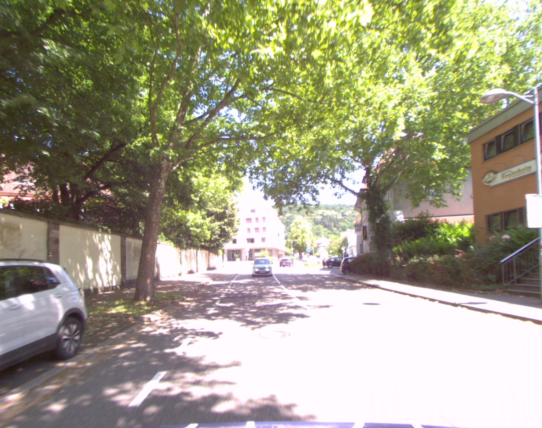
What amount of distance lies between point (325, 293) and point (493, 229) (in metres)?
8.35

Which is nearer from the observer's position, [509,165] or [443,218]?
[509,165]

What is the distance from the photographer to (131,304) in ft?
33.1

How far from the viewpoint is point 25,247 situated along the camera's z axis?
911 cm

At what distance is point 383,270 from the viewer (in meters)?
19.3

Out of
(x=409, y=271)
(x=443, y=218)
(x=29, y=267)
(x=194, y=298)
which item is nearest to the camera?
(x=29, y=267)

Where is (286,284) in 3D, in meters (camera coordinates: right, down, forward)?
(0.92, 4.57, 20.56)

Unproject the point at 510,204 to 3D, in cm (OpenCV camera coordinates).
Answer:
(1005, -30, 1459)

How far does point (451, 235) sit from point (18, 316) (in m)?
21.8

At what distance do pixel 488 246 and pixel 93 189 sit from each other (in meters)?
17.6

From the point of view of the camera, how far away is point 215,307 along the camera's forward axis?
10.7 metres

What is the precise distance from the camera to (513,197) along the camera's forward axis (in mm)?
14491

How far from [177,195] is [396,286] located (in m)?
12.2

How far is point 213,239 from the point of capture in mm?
34962

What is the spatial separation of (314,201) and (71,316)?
66.6 feet

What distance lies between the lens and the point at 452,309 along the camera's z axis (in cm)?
984

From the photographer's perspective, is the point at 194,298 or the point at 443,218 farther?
the point at 443,218

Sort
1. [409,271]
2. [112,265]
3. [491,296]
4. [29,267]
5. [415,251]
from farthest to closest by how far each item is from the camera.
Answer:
1. [415,251]
2. [409,271]
3. [112,265]
4. [491,296]
5. [29,267]

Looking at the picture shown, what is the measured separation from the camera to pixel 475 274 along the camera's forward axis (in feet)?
38.6

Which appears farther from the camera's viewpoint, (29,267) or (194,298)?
(194,298)

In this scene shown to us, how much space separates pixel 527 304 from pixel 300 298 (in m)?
7.27

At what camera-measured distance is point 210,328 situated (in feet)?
24.4

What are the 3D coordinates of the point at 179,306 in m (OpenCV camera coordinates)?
(-3.29, 3.29, 10.92)
